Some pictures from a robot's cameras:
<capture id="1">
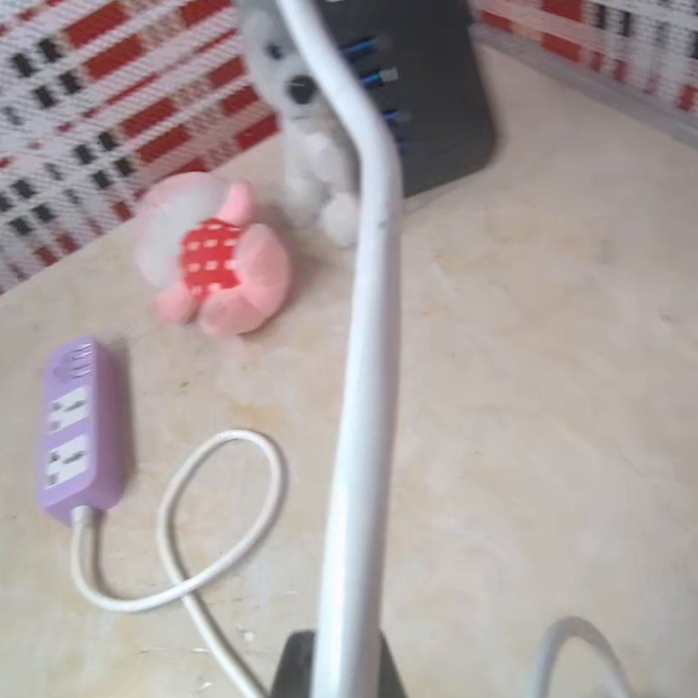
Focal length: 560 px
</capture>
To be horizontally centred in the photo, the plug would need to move right.
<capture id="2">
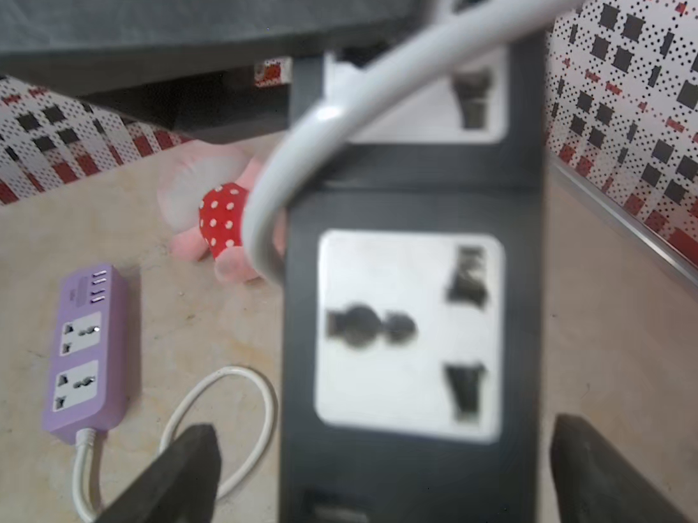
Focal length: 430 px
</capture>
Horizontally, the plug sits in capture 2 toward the left.
